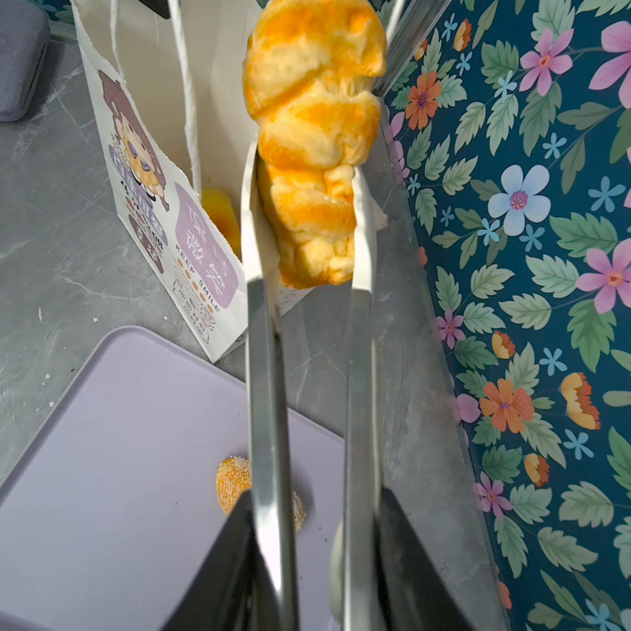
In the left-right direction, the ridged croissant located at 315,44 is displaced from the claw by 2 mm to the right.
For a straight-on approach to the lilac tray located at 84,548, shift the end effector 220 mm to the left and 265 mm down.
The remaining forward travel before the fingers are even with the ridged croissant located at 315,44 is 72 mm.
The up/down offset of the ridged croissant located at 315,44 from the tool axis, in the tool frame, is 106 mm up.
